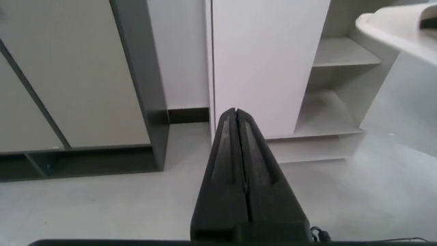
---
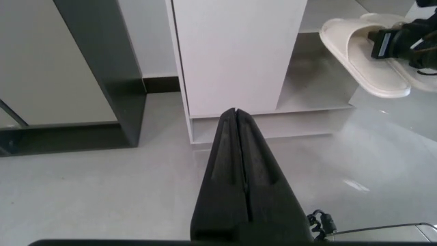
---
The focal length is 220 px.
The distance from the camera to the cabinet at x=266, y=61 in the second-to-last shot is 18.0 inches.
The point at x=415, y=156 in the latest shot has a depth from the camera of 24.3 inches.
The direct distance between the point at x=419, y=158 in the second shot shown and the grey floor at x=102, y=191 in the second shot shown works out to 33.3 inches.
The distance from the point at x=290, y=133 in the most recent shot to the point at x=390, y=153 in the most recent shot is 11.2 inches.
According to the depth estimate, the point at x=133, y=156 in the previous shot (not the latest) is 25.7 inches from the camera.
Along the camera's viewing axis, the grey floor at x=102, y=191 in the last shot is 21.4 inches out.
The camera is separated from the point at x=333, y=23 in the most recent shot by 16.7 inches.
